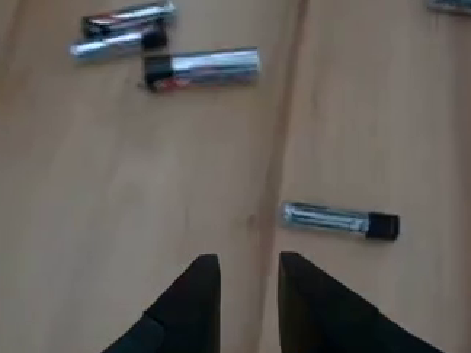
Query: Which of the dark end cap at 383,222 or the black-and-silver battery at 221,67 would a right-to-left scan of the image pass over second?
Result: the black-and-silver battery
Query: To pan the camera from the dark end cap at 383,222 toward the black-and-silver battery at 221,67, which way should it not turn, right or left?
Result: right
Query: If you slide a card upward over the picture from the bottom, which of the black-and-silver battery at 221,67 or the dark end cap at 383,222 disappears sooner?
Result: the dark end cap
